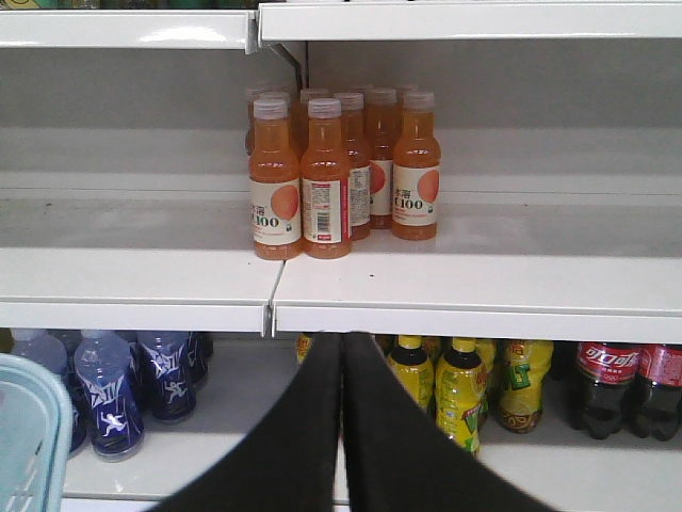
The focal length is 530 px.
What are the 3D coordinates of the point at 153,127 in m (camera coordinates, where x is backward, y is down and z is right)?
(-0.860, -0.182, -0.299)

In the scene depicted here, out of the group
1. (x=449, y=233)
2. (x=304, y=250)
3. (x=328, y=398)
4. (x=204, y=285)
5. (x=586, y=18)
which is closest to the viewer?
(x=328, y=398)

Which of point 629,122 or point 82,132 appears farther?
point 82,132

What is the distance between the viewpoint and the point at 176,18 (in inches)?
18.02

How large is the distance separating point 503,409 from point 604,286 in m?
0.280

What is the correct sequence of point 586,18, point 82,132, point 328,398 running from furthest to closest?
point 82,132, point 586,18, point 328,398

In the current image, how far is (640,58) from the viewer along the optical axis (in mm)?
771

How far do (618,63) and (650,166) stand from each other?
172 mm

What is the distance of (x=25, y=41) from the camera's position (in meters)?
0.470

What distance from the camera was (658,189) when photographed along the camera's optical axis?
2.754 ft

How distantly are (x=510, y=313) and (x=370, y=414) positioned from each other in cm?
51.2

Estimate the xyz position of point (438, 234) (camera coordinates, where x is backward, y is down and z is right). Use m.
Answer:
(-0.751, -0.008, 0.142)

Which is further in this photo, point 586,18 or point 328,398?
point 586,18

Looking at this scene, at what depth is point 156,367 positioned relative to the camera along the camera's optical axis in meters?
0.787

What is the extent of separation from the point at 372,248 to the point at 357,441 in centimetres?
63.1

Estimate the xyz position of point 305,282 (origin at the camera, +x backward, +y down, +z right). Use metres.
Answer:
(-0.622, 0.050, -0.040)

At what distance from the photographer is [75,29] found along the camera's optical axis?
466mm

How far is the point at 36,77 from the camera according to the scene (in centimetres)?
83.7

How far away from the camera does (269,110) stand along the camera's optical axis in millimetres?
615

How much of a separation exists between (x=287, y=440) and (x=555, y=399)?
892 mm

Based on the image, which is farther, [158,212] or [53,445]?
[158,212]

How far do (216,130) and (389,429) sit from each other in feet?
2.725

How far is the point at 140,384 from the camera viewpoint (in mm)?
788
